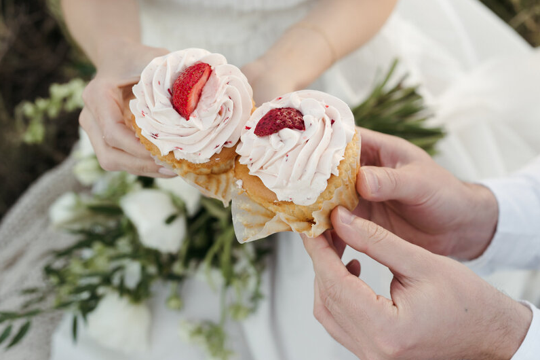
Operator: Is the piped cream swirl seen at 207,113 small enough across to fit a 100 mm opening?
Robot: Yes.
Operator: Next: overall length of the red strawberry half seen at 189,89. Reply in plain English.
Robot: The overall length of the red strawberry half seen at 189,89 works out to 28 mm.
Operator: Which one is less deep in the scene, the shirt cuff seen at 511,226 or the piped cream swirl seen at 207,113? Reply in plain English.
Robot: Checking the shirt cuff seen at 511,226 against the piped cream swirl seen at 207,113, the one with less depth is the piped cream swirl.
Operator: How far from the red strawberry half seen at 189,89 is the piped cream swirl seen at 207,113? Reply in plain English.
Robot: The segment joining the piped cream swirl seen at 207,113 and the red strawberry half seen at 189,89 has a length of 15 mm.
